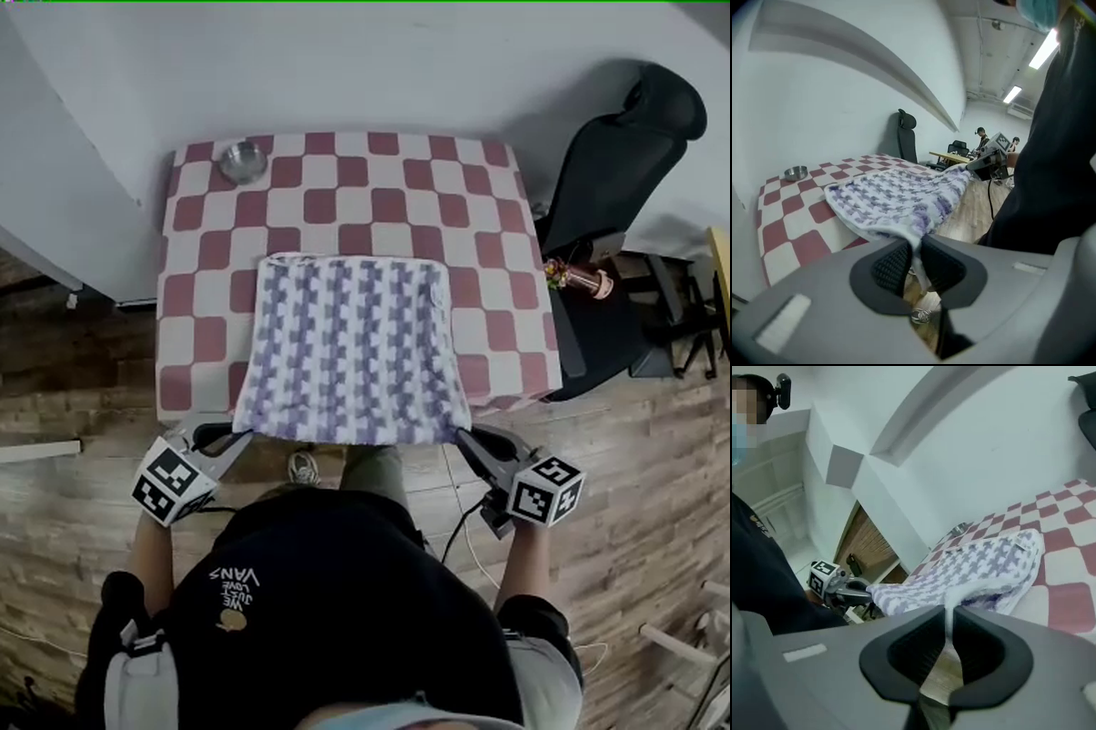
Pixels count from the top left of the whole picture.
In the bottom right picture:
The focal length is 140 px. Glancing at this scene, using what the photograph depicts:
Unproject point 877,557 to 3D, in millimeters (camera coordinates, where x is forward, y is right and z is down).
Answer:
(1871, -481, 128)

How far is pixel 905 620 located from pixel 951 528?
0.849 meters

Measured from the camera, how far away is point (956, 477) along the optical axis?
0.653 meters

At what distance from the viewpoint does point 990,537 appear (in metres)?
0.431

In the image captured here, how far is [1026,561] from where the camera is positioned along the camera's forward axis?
201 millimetres

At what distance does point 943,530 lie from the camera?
0.929m

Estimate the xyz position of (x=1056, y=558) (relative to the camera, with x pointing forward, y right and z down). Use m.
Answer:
(0.169, 0.262, 0.025)

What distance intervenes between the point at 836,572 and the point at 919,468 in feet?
2.304

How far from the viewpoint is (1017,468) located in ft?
1.420

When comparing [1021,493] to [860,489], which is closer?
[1021,493]

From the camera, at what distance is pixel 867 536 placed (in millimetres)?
1702

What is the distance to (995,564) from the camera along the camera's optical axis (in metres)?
0.243

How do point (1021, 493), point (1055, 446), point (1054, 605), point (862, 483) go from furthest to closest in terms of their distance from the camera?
point (862, 483)
point (1021, 493)
point (1055, 446)
point (1054, 605)

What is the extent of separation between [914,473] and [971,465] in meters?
0.372

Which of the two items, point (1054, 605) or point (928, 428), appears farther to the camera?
point (928, 428)

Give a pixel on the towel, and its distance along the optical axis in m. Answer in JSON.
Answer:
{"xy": [975, 567], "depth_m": 0.297}

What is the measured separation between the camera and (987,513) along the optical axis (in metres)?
0.661

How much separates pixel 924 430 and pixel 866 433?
345mm
